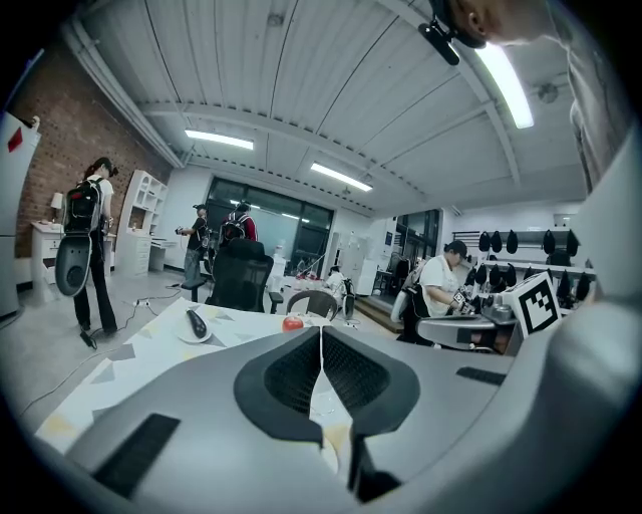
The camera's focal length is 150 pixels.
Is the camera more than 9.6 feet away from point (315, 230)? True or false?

True

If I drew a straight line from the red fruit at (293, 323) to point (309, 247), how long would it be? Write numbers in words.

Thirteen feet

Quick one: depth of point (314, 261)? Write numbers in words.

Fourteen feet

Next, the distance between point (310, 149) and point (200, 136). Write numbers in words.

Six feet

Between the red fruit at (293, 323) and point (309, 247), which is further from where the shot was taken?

Point (309, 247)

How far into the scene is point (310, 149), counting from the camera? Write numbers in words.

Eight feet

